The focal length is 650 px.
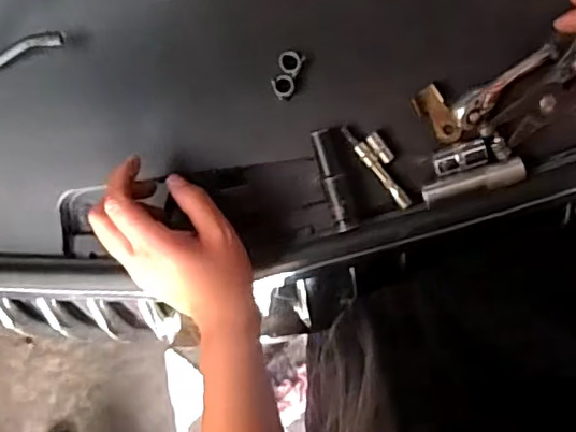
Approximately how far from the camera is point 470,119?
0.469 m

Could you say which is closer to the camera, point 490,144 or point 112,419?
point 490,144

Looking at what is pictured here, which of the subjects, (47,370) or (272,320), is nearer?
(272,320)

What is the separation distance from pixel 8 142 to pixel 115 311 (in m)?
0.173

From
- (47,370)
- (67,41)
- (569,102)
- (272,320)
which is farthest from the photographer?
(47,370)

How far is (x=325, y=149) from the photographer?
0.489 metres

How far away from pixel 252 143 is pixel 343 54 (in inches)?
3.93

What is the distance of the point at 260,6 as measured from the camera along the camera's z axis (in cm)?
50.1

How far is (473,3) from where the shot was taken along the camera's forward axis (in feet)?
1.611

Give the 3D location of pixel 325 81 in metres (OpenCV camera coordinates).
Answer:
(0.029, -0.105, 0.504)

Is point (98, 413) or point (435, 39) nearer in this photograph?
point (435, 39)

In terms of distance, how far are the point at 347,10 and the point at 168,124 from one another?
0.166 metres

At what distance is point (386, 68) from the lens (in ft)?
1.667

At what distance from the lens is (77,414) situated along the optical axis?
1.542 metres

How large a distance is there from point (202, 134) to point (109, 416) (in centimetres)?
123.1

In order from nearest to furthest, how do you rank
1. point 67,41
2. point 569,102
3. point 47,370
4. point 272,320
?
point 569,102
point 67,41
point 272,320
point 47,370

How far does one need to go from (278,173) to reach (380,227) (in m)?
0.091

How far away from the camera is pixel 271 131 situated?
0.509 metres

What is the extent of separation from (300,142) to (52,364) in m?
1.237

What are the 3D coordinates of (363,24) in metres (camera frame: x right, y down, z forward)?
(0.059, -0.149, 0.502)

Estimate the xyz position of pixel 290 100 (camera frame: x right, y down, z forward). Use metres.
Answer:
(0.002, -0.090, 0.504)

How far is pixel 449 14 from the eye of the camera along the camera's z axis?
49.6 cm

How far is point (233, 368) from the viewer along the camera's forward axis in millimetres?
465
